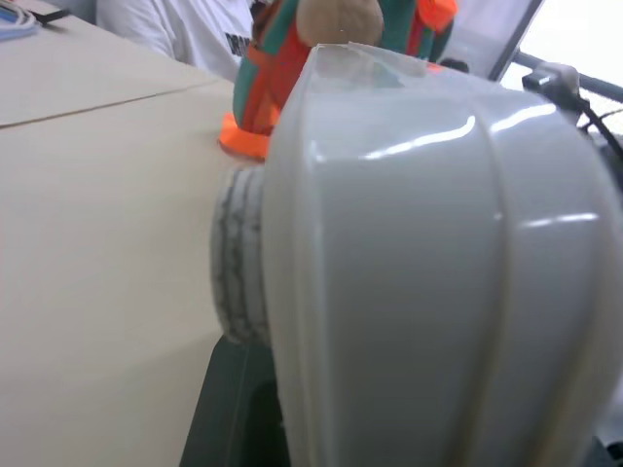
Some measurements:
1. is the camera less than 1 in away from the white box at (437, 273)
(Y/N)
N
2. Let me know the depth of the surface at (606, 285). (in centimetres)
6.2
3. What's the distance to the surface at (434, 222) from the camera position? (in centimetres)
6.2
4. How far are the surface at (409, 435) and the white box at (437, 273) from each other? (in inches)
1.1
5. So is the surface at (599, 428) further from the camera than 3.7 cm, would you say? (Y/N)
Y
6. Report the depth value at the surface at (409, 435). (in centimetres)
6.4
